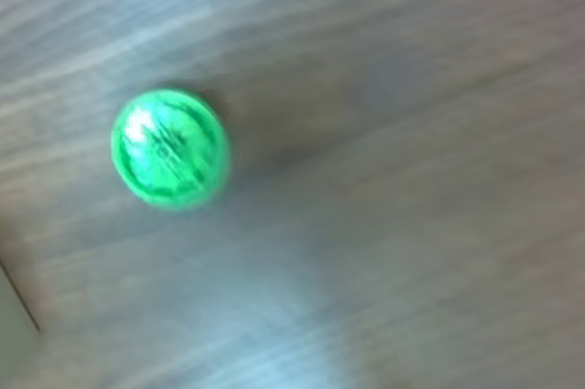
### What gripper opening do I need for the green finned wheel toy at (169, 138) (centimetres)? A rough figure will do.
5 cm

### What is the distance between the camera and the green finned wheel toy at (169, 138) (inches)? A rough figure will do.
10 in

